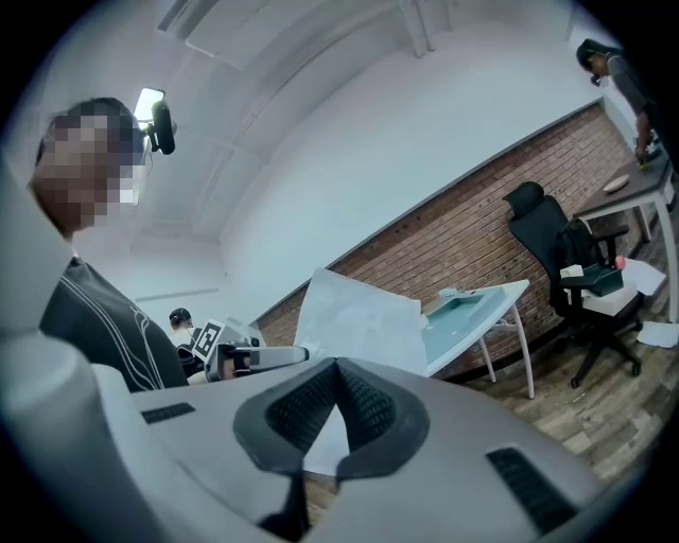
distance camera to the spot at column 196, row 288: 5.9 ft
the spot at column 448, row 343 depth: 1.6 ft
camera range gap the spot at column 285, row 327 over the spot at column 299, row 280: 1.1 ft
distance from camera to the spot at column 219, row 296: 6.5 ft
